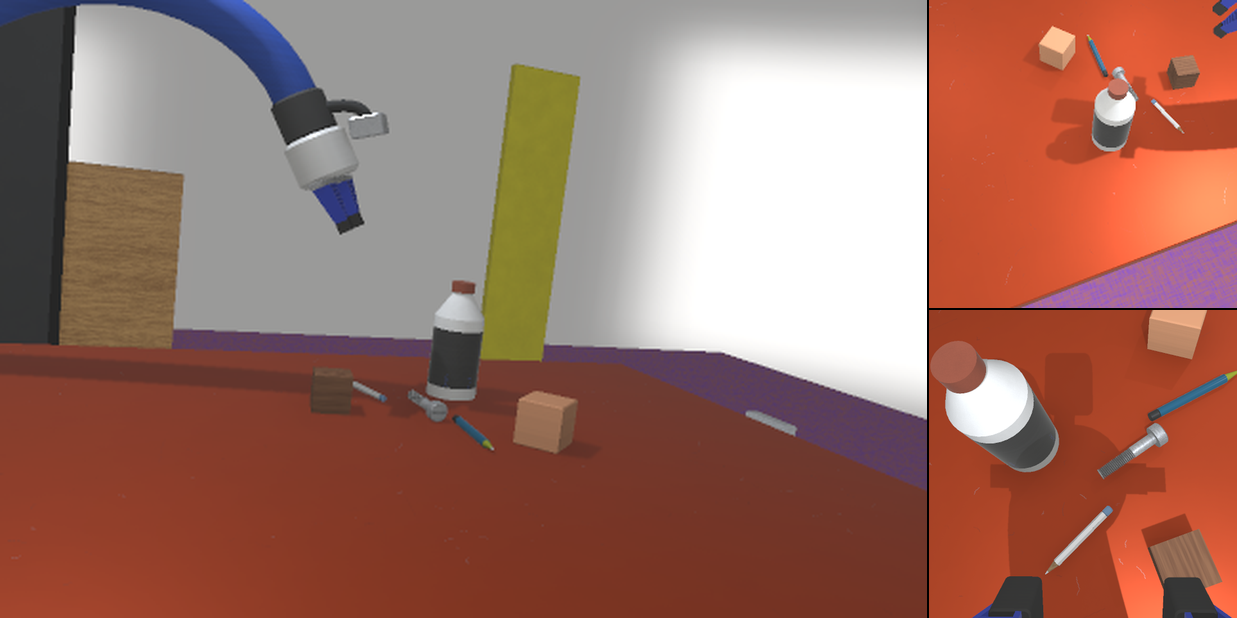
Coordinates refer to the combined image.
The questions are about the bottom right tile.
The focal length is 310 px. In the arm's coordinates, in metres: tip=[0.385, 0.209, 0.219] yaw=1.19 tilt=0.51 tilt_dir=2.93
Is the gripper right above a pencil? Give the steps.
Pencil: at (1080, 538)
Where the gripper would land: (1123, 569)
Error right in the image ≈ -0.039 m
Error up in the image ≈ 0.028 m
Image right, in the arm's axes = (cos(yaw), sin(yaw)) = (cos(1.19), sin(1.19)) = (0.372, 0.928)
Image up, in the arm's axes = (-sin(yaw), cos(yaw)) = (-0.928, 0.372)
Move = error right · image right + error up · image up = -0.039 · (0.372, 0.928) + 0.028 · (-0.928, 0.372) = (-0.040, -0.026) m
Target = tip + move = (0.385, 0.209) + (-0.040, -0.026) = (0.345, 0.183) m
Length of the move = √((-0.040)² + (-0.026)²) = 0.048 m
Lined up (within 0.02 m)? 0.048 ≥ 0.02, so no
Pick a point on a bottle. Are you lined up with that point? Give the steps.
Bottle: at (995, 407)
Where the gripper would land: (1123, 569)
Error right in the image ≈ -0.083 m
Error up in the image ≈ 0.111 m
Image right, in the arm's axes = (cos(yaw), sin(yaw)) = (cos(1.19), sin(1.19)) = (0.372, 0.928)
Image up, in the arm's axes = (-sin(yaw), cos(yaw)) = (-0.928, 0.372)
Move = error right · image right + error up · image up = -0.083 · (0.372, 0.928) + 0.111 · (-0.928, 0.372) = (-0.134, -0.036) m
Target = tip + move = (0.385, 0.209) + (-0.134, -0.036) = (0.251, 0.173) m
Length of the move = √((-0.134)² + (-0.036)²) = 0.139 m
Lined up (within 0.02 m)? 0.139 ≥ 0.02, so no
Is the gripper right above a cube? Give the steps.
Cube: at (1185, 559)
Where the gripper would land: (1123, 569)
Error right in the image ≈ 0.051 m
Error up in the image ≈ 0.011 m
Image right, in the arm's axes = (cos(yaw), sin(yaw)) = (cos(1.19), sin(1.19)) = (0.372, 0.928)
Image up, in the arm's axes = (-sin(yaw), cos(yaw)) = (-0.928, 0.372)
Move = error right · image right + error up · image up = 0.051 · (0.372, 0.928) + 0.011 · (-0.928, 0.372) = (0.009, 0.051) m
Target = tip + move = (0.385, 0.209) + (0.009, 0.051) = (0.394, 0.260) m
Length of the move = √(0.009² + 0.051²) = 0.052 m
Lined up (within 0.02 m)? 0.052 ≥ 0.02, so no
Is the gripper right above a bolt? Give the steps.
Bolt: at (1136, 449)
Where the gripper would land: (1123, 569)
Error right in the image ≈ 0.015 m
Error up in the image ≈ 0.111 m
Image right, in the arm's axes = (cos(yaw), sin(yaw)) = (cos(1.19), sin(1.19)) = (0.372, 0.928)
Image up, in the arm's axes = (-sin(yaw), cos(yaw)) = (-0.928, 0.372)
Move = error right · image right + error up · image up = 0.015 · (0.372, 0.928) + 0.111 · (-0.928, 0.372) = (-0.097, 0.055) m
Target = tip + move = (0.385, 0.209) + (-0.097, 0.055) = (0.288, 0.264) m
Length of the move = √((-0.097)² + 0.055²) = 0.112 m
Lined up (within 0.02 m)? 0.112 ≥ 0.02, so no
